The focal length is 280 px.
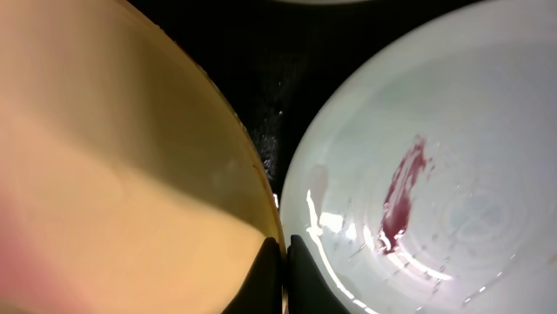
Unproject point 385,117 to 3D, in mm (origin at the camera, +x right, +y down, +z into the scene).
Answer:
(50, -18, 129)

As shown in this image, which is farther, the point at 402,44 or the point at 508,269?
the point at 508,269

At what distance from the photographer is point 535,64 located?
0.111 metres

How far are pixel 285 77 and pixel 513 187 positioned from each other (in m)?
0.126

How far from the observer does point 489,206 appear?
144 millimetres

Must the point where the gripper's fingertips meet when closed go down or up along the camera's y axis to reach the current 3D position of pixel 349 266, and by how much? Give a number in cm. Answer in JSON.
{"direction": "down", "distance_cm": 2.7}

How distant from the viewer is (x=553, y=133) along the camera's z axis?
0.419ft

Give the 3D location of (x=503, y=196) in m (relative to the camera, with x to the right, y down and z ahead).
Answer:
(0.115, 0.021, 0.141)

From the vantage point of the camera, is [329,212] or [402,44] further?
[329,212]

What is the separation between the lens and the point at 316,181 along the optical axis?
14.0 centimetres

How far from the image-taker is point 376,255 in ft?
0.509

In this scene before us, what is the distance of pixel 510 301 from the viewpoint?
0.160 m

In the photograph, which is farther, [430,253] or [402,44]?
[430,253]

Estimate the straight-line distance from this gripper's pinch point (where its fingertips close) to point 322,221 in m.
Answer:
0.058

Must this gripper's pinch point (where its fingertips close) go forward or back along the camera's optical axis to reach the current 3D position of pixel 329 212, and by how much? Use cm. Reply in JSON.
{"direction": "forward", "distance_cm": 5.1}

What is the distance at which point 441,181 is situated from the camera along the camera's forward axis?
0.461 feet

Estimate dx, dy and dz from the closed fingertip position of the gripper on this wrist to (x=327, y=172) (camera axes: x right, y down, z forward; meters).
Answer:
(0.025, -0.027, 0.044)

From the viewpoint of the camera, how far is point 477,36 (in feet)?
0.356

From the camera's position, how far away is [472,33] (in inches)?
4.26

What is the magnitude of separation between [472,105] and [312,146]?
73mm

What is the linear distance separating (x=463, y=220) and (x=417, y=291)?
0.050 metres

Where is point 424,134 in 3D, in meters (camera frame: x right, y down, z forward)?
(0.070, -0.010, 0.133)

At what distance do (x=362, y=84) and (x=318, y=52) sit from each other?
0.024 metres

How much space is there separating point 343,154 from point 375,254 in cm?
6.2
